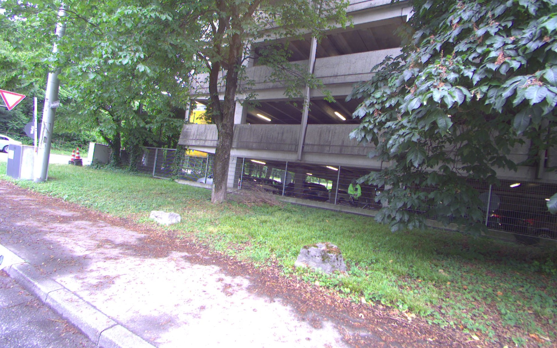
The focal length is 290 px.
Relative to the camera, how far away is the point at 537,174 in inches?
332

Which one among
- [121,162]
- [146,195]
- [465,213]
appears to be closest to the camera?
[465,213]

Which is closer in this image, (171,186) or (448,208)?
(448,208)

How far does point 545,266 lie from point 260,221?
5.60 meters

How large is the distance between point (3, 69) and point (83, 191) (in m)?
8.52

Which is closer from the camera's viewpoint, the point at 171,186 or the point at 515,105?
the point at 515,105

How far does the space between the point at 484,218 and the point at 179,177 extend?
1550 centimetres

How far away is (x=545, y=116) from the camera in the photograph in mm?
2112

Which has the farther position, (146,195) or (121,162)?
(121,162)

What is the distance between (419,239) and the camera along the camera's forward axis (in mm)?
6695

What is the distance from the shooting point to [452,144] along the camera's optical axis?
5.12 m

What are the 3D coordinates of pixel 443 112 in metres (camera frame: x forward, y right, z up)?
(2.74, 1.56, 0.64)

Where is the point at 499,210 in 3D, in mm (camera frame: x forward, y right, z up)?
(8895, 6824, -851)

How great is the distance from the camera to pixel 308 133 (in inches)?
492

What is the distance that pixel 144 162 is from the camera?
22232 millimetres

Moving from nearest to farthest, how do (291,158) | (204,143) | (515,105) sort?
(515,105)
(291,158)
(204,143)

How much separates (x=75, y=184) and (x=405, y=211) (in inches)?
444

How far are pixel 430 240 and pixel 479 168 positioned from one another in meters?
3.01

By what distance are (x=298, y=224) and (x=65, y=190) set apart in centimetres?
783

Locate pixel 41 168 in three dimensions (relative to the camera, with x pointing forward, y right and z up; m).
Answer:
(10.02, -8.32, 0.43)

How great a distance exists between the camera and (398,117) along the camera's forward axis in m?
3.96

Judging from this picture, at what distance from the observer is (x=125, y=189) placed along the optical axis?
10664 millimetres

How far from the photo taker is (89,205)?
7.43 m
